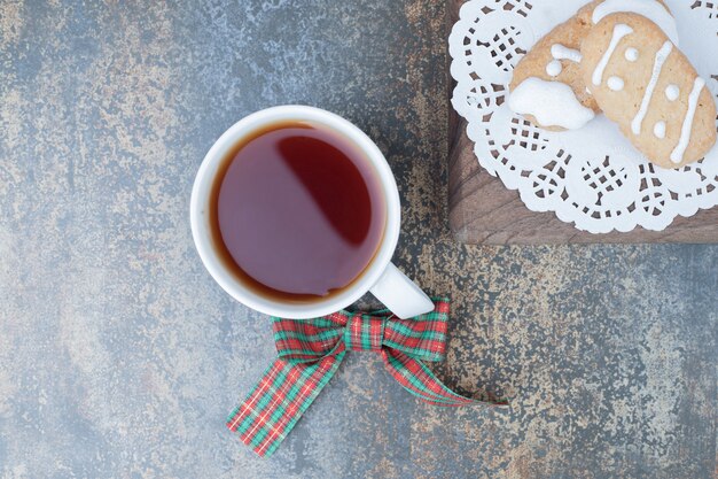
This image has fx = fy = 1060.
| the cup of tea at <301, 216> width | 8.6cm. |
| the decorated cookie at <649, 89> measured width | 3.8cm. |
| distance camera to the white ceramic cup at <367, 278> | 42.9cm. |
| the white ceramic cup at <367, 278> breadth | 8.2cm. |
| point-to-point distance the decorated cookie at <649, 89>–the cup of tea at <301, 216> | 15.0cm. |
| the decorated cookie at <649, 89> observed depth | 41.3cm. |
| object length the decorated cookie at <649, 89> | 6.6cm. |
